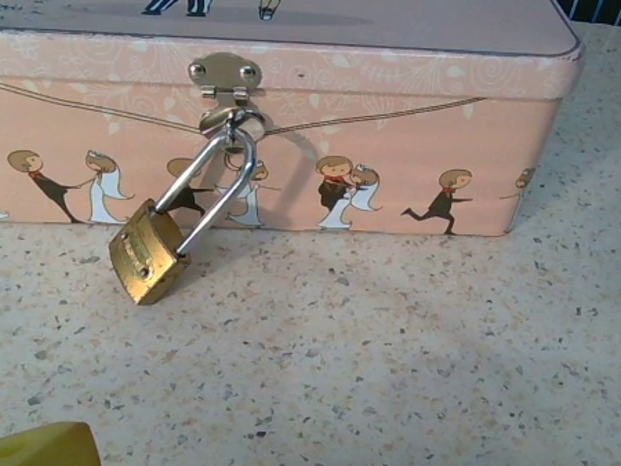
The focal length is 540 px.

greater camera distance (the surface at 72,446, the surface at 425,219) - the surface at 425,219
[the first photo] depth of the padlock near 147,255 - 0.198 m
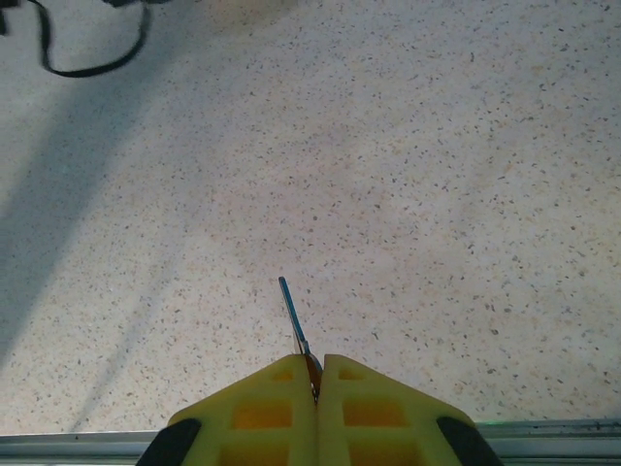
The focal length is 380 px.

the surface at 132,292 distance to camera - 0.359 m
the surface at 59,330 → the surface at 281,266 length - 0.259 m
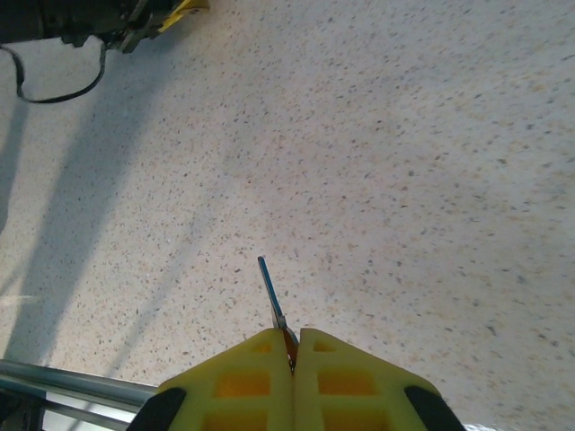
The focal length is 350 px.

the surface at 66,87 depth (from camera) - 0.482 m
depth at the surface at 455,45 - 0.222 m
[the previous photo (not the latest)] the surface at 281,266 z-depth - 0.305 m
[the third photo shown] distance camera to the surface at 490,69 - 0.209 m
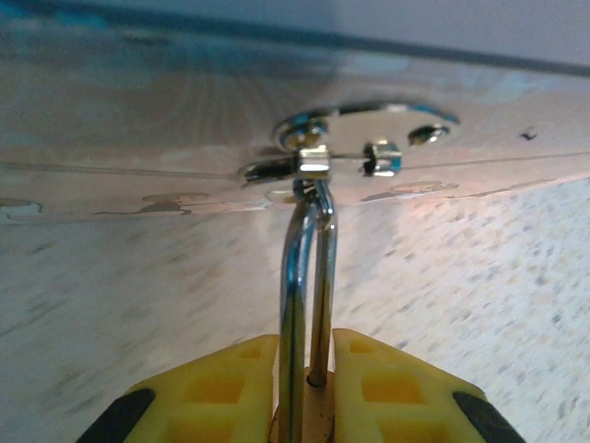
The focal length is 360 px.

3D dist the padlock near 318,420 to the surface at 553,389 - 0.127 m
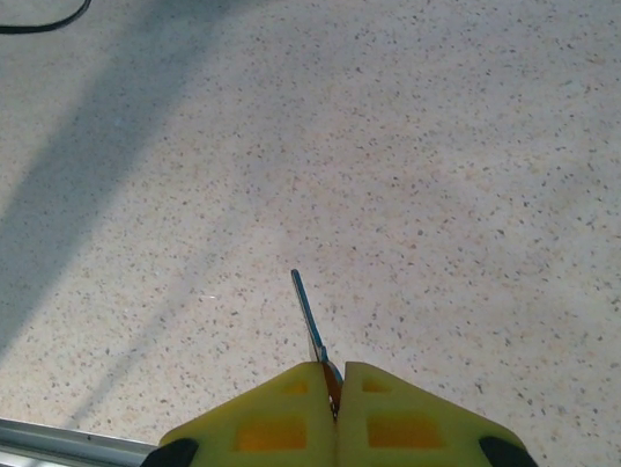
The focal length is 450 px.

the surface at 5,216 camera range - 0.493 m
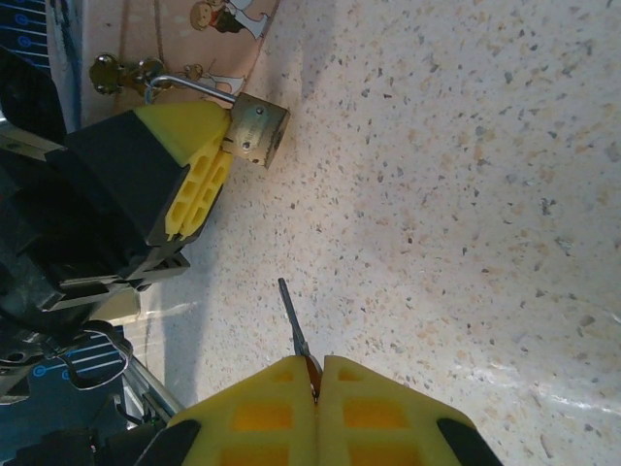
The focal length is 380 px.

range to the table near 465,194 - 0.120 m
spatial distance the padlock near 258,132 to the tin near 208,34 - 0.062 m
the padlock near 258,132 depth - 0.176 m
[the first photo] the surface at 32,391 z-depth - 0.183 m
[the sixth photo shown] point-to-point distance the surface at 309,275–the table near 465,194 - 0.094 m
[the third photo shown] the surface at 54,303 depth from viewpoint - 0.408 m
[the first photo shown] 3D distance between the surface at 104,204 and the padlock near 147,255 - 0.043 m
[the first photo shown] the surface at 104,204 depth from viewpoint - 0.226 m
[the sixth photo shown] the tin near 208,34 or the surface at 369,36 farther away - the tin near 208,34
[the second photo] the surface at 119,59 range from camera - 0.447 m
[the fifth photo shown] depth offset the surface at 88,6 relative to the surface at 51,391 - 0.141 m
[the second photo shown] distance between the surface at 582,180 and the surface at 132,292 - 0.373 m
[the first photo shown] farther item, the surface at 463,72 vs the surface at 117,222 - the surface at 117,222
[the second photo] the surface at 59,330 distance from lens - 0.385 m
